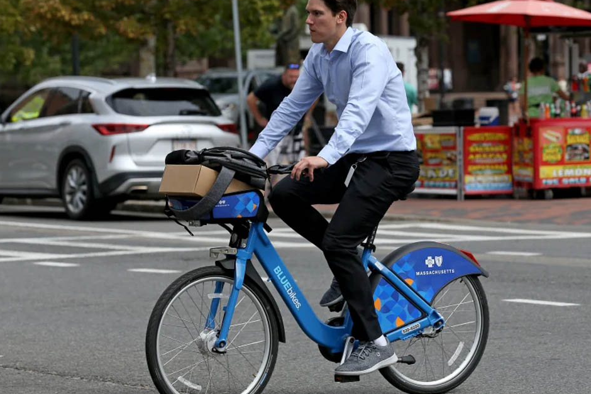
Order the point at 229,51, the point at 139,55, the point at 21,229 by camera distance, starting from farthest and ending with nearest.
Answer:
the point at 229,51 > the point at 139,55 > the point at 21,229

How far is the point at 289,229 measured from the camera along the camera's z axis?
15.5m

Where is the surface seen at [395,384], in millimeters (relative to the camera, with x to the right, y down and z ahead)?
(445, 838, 6387)

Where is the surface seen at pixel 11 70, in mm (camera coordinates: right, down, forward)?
(-9793, -4361, 49469)

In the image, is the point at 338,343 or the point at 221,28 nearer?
the point at 338,343

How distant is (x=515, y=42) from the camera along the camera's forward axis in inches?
2688

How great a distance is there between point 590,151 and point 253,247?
43.4 ft

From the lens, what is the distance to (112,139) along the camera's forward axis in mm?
16352

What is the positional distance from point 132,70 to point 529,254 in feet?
165

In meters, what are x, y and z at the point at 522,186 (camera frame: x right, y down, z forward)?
(2.98, -0.13, 18.79)

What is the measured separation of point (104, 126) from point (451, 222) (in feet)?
13.5

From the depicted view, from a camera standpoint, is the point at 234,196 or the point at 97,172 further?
the point at 97,172

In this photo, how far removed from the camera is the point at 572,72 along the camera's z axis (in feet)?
70.4

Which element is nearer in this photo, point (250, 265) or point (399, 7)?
point (250, 265)

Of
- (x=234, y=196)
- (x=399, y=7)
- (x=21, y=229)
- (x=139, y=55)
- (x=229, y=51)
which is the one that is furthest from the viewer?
(x=229, y=51)

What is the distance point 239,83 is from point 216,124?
1588mm

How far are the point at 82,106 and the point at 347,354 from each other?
37.0 ft

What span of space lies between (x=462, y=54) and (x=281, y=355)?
6672cm

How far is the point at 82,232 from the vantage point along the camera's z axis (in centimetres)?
1540

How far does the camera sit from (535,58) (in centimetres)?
1931

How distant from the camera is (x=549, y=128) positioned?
1834cm

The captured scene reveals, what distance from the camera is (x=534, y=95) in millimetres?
19241

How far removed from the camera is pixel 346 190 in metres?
6.18
